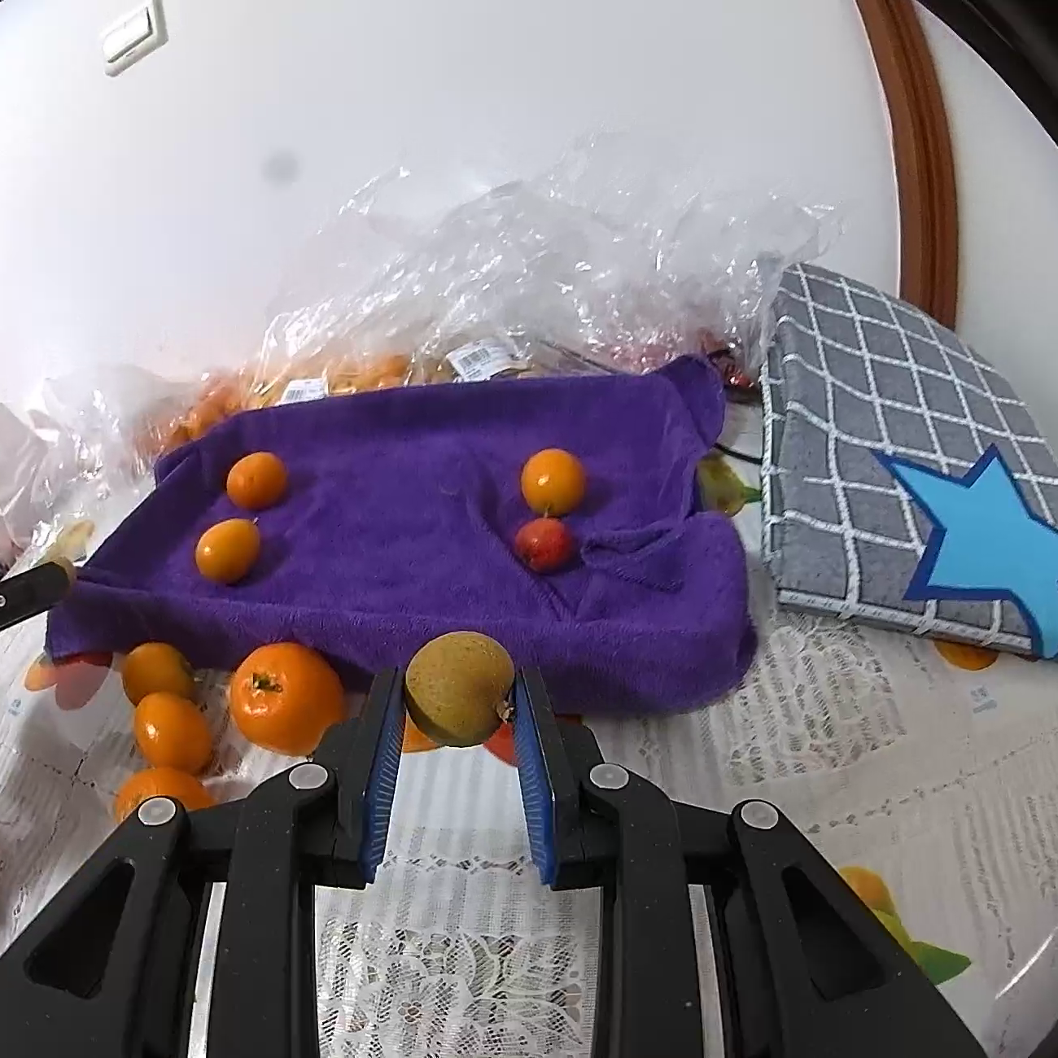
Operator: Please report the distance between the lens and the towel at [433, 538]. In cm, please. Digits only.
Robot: 25.1
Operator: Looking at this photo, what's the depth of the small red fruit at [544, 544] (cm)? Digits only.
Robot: 20.7
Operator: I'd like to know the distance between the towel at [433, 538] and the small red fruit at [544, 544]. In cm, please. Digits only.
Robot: 6.6
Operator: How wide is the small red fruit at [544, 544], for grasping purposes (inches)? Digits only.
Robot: 0.9
